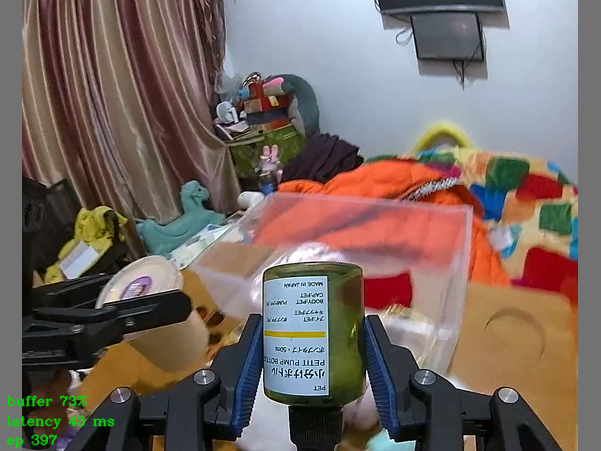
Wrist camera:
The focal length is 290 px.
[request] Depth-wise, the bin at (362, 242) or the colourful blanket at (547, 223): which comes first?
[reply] bin
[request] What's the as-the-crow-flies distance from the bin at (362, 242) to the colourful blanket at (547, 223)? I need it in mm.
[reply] 532
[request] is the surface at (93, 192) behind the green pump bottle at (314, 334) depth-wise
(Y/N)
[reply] Y
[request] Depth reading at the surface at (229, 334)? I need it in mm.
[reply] 285
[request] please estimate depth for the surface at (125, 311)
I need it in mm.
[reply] 122
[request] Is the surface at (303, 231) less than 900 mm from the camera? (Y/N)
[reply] Y
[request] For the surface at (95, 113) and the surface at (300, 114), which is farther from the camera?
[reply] surface at (300, 114)
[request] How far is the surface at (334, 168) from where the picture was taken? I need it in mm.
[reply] 1128
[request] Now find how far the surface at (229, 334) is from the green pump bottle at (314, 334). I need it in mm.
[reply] 226
